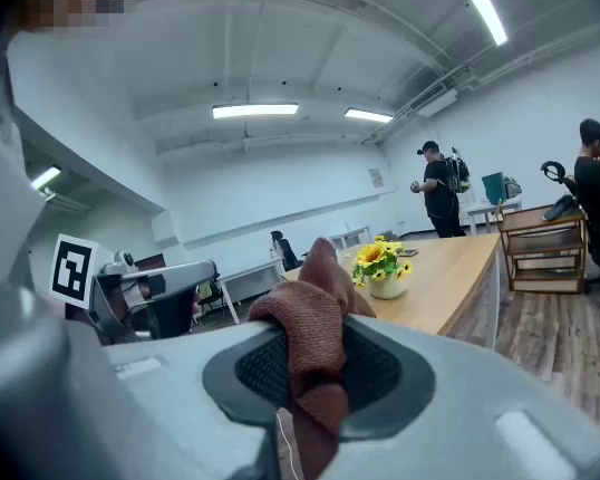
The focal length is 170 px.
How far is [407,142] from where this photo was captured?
3.64 metres

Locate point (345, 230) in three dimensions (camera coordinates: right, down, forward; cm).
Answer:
(112.5, -23.3, 408.5)

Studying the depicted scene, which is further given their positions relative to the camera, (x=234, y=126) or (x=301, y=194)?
(x=301, y=194)

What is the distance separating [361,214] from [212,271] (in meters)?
4.45

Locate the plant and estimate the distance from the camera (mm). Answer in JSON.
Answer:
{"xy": [383, 265], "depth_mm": 432}

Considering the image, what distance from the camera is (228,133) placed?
2875mm

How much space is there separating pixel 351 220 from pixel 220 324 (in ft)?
11.92

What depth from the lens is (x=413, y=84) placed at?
89.89 inches

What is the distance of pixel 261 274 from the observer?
135.72 inches

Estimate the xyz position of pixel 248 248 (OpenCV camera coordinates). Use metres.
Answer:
(-1.061, 0.175, 3.427)

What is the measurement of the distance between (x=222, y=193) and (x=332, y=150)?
291.1cm

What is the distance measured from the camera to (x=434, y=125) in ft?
9.13

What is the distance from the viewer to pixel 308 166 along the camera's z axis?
12.416ft

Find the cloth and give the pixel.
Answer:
(312, 328)

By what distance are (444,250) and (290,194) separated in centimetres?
332.0

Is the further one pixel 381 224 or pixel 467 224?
pixel 381 224

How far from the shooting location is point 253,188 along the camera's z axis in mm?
3408

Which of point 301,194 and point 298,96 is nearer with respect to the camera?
point 298,96

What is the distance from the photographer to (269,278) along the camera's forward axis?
3483mm
